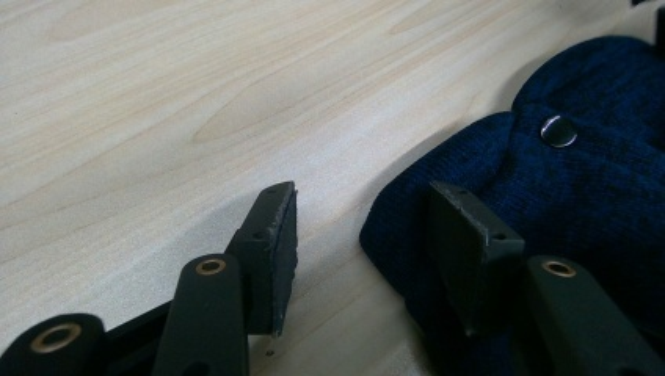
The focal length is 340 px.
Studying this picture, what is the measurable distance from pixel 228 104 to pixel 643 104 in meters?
0.156

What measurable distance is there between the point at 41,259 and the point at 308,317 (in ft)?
0.266

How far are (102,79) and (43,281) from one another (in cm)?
7.4

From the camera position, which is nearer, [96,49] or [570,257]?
[570,257]

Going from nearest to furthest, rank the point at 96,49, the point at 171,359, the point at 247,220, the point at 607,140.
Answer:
the point at 171,359
the point at 247,220
the point at 607,140
the point at 96,49

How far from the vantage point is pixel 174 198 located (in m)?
0.113

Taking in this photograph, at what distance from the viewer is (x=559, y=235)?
9.3 centimetres

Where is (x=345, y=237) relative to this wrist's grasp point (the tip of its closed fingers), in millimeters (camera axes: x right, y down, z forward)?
(-5, 9, 3)

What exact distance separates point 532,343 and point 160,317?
0.233 ft

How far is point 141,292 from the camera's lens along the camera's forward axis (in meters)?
0.101

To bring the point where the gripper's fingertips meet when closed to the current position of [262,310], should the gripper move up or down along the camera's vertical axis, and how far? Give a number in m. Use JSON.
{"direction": "down", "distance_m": 0.019}

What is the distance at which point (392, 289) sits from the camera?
0.112m

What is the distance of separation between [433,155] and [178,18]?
0.399 feet

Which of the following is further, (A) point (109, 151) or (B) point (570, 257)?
(A) point (109, 151)

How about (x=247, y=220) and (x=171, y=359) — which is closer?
(x=171, y=359)

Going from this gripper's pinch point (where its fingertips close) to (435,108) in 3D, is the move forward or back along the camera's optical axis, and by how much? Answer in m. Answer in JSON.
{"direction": "forward", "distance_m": 0.030}

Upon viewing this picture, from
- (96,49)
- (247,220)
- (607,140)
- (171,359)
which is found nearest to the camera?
(171,359)

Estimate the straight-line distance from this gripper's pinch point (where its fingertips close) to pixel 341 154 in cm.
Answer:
2.6

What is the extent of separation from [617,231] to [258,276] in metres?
0.092

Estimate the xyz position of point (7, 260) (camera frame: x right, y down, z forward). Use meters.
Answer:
(-0.095, 0.021, 0.099)

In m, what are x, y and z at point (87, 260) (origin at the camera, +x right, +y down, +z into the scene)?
(-0.074, 0.022, 0.102)

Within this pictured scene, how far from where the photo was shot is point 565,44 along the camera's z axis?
17.3 cm

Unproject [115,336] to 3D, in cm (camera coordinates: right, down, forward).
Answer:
(-4.0, 2.7, 6.1)

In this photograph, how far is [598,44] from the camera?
14.8 centimetres

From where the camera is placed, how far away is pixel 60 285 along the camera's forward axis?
0.322 ft

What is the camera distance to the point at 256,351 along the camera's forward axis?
99 mm

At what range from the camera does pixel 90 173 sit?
0.112m
